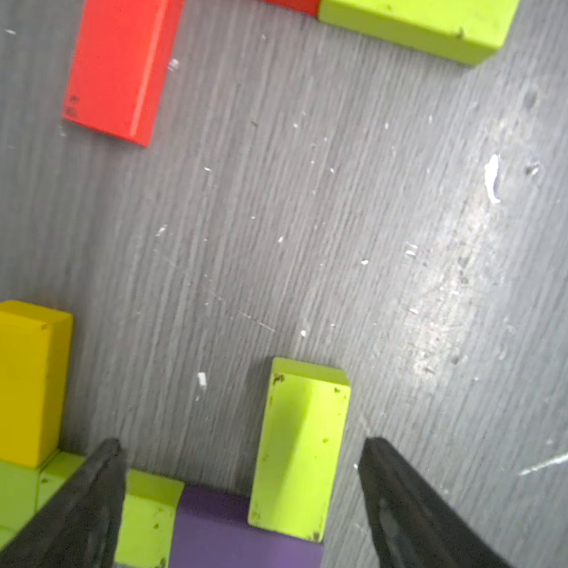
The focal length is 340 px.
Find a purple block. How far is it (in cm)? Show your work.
Position in the image: (223, 552)
Edge pixels: (174, 529), (320, 562)
Size in the image = sqrt((320 - 174)^2 + (562 - 529)^2) = 150 px
Real size: about 6.0 cm
Distance = focal length * real size / size in the image = 340 * 6.0 / 150 = 13.6 cm
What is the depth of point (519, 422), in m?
0.134
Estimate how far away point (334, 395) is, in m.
0.127
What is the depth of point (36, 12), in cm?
13.8
